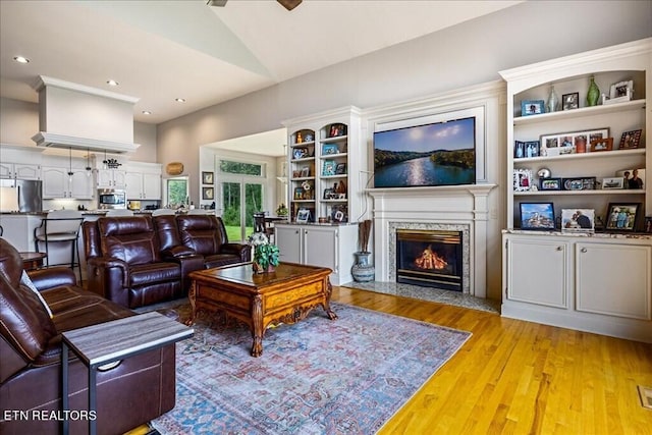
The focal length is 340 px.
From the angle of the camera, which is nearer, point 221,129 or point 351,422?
point 351,422

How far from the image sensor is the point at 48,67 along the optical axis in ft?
18.6

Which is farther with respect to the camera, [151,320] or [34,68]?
[34,68]

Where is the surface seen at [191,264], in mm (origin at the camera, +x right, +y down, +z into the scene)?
(-1633, 567, 4137)

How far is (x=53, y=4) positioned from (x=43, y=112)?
3.04 metres

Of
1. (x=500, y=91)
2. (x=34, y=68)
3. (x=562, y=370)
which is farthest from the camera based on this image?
(x=34, y=68)

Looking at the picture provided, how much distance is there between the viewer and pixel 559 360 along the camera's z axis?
8.36ft

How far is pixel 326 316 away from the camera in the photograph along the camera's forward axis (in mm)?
3510

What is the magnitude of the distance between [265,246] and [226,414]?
1538mm

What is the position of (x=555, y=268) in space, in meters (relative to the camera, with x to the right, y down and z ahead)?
(2.18, 0.48, 3.24)

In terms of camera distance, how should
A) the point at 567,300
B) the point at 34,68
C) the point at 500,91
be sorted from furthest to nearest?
the point at 34,68
the point at 500,91
the point at 567,300

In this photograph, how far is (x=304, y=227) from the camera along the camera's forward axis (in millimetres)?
5352

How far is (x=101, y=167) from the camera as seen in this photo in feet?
26.3

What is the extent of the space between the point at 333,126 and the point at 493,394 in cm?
428

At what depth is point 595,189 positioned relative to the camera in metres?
3.36

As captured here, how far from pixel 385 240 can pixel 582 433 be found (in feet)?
11.4

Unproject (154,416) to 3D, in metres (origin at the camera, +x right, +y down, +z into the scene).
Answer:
(-0.90, 1.04, 1.79)

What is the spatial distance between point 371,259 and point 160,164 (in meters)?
6.85

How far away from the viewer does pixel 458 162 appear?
4.28m

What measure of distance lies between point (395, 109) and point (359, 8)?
142cm

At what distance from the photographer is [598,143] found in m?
3.38

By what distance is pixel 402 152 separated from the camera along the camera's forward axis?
4.72 meters

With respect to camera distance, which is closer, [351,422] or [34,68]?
[351,422]
